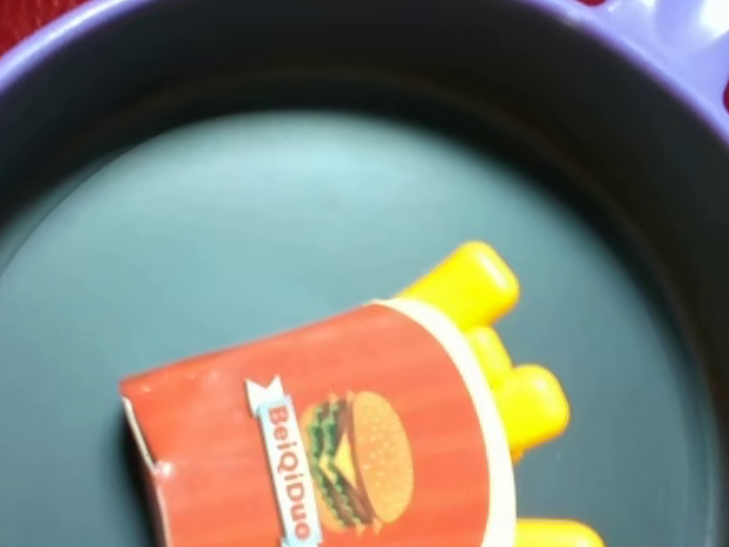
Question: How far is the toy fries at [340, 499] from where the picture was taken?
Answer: Approximately 13.4 cm.

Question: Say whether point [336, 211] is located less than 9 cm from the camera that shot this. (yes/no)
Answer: No.

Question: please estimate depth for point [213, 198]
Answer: Approximately 17.3 cm.

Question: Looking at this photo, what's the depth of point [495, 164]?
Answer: Approximately 18.4 cm.

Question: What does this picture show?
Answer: A red toy carton of yellow plastic fries lies inside a dark round pan with a purple rim.

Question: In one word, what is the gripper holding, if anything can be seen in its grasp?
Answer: Nothing

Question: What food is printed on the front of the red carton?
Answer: A burger

